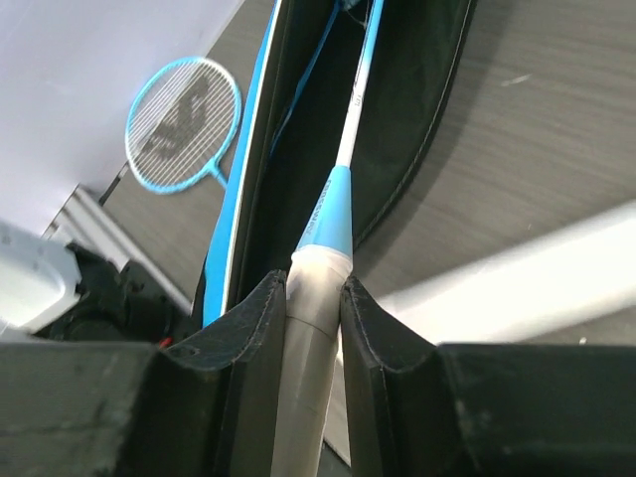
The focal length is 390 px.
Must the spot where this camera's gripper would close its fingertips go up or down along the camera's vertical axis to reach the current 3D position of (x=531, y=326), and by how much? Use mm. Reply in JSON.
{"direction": "down", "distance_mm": 42}

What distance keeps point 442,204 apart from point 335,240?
23.5cm

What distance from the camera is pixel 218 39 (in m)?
0.58

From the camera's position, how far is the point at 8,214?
0.57m

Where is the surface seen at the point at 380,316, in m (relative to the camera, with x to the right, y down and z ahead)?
(0.016, 0.020, 0.101)

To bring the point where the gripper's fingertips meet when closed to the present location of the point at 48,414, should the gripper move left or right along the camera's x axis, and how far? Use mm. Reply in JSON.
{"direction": "left", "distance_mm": 19}

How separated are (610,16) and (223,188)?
0.43 m

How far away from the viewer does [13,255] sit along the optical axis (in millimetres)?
280

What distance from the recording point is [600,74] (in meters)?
0.33

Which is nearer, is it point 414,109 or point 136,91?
point 414,109

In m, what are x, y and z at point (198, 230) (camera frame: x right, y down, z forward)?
(-0.150, -0.010, 0.482)

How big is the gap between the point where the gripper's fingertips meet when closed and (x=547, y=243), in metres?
0.19

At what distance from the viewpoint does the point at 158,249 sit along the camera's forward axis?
1.643 feet

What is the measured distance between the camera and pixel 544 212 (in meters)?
0.32

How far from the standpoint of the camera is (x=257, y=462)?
8.3 centimetres

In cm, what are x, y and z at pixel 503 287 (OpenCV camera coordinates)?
(12.4, 3.3, 26.1)

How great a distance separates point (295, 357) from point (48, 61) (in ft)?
1.96

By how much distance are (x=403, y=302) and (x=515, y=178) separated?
0.511ft

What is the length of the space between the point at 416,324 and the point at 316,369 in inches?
6.54

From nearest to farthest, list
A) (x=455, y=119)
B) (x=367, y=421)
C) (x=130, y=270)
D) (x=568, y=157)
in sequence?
(x=367, y=421) < (x=568, y=157) < (x=455, y=119) < (x=130, y=270)

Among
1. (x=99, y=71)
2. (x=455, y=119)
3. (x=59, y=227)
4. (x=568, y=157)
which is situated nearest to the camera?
(x=568, y=157)

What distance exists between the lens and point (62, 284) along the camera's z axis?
1.022 ft

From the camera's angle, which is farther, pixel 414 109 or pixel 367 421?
pixel 414 109

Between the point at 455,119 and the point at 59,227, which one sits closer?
the point at 455,119

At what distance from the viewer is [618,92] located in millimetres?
323

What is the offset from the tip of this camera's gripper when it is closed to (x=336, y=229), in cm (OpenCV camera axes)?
(0.9, -2.2, 0.6)

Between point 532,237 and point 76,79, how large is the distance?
0.62 m
